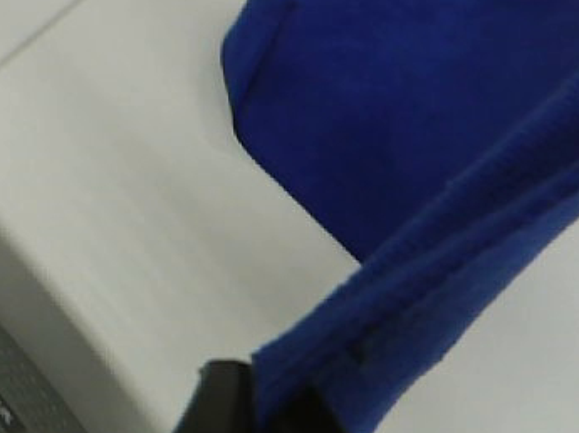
Camera-to-point (x=489, y=318) range, in m? A rough figure will do. Digits only.
0.46
How far into the scene is point (x=328, y=2), counting from the camera, in m? A rough figure will do. Digits only.
0.51
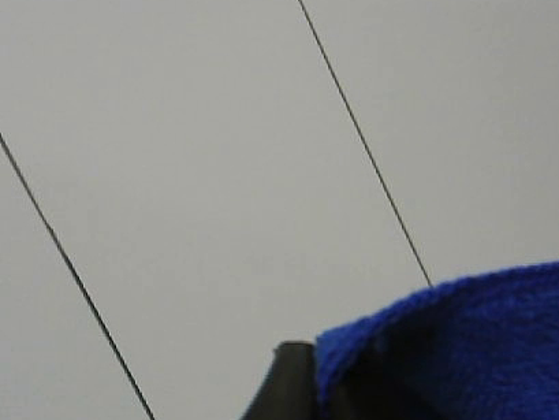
Camera-to-point (x=312, y=412) range, in m? A rough figure will do. Digits only.
0.09
How far into the scene is point (x=530, y=107), counting from the camera, in m? A rough figure will do. Digits only.
0.94
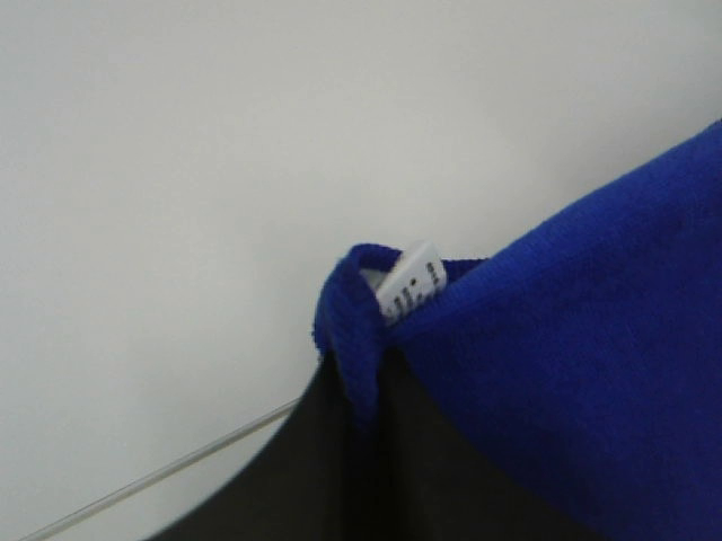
Camera-to-point (x=331, y=263) range, in m? A rough figure will do. Digits only.
0.27
How far into the scene is point (x=72, y=351), counting from the camera, in m? A rough figure will do. Digits only.
0.26
